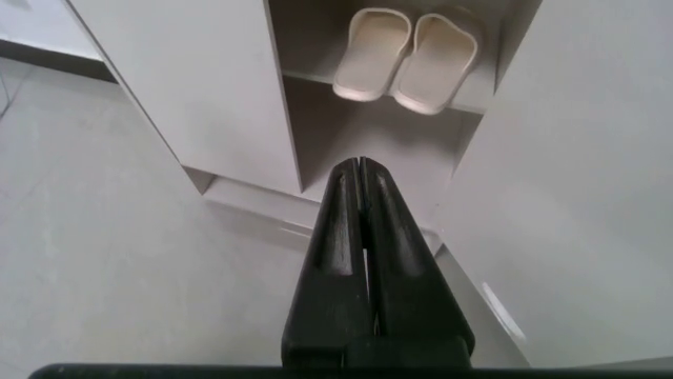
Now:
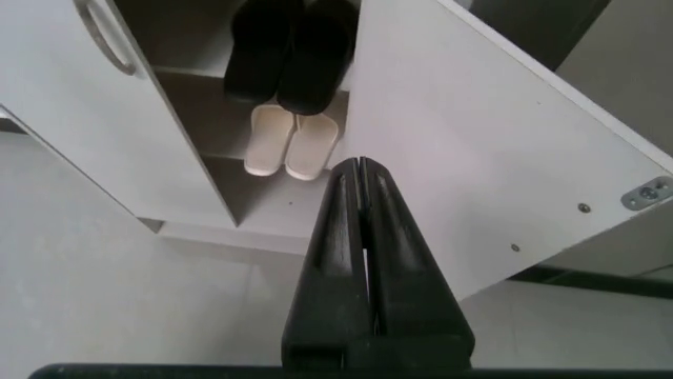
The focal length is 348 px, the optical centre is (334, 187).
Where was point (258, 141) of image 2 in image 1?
[355, 57]
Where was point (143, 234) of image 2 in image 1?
[187, 193]
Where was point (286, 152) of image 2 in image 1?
[395, 76]
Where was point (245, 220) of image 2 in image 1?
[315, 183]
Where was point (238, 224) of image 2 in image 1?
[304, 188]
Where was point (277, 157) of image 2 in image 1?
[382, 79]
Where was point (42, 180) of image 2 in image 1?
[92, 123]
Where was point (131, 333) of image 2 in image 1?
[153, 310]
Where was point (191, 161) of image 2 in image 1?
[266, 52]
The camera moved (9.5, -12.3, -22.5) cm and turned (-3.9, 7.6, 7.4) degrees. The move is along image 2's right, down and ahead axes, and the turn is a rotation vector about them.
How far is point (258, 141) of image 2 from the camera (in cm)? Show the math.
In image 1: (355, 57)
Lens distortion: small
Without the rotation = (355, 57) rotated by (3.9, -7.6, -7.4) degrees = (290, 30)
Shift in y = 30 - 141 = -111 px
Pixels from centre = 30 - 187 = -157 px
Depth = (focal length · move down - pixels from centre · move ahead) / shift = (348 · (-12.3) - (-157) · (-22.5)) / (-111) = (-4280.4 - 3532.5) / (-111) = -7812.9 / (-111) = 70.4 cm
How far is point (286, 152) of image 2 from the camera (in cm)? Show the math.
In image 1: (395, 76)
Lens distortion: small
Without the rotation = (395, 76) rotated by (3.9, -7.6, -7.4) degrees = (333, 47)
Shift in y = 47 - 152 = -105 px
Pixels from centre = 47 - 187 = -140 px
Depth = (focal length · move down - pixels from centre · move ahead) / shift = (348 · (-12.3) - (-140) · (-22.5)) / (-105) = (-4280.4 - 3150) / (-105) = -7430.4 / (-105) = 70.8 cm
